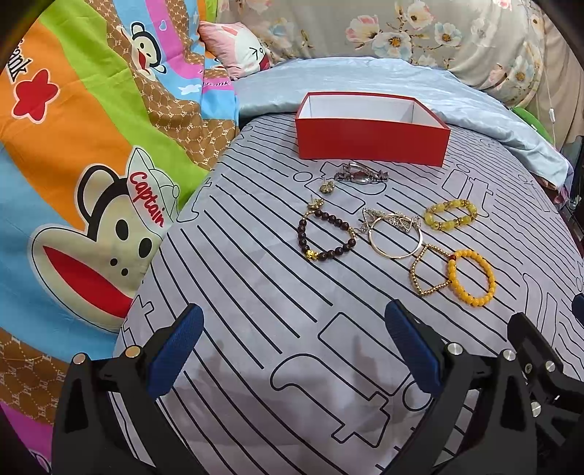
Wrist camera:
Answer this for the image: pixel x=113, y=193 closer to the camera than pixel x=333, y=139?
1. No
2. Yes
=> 2
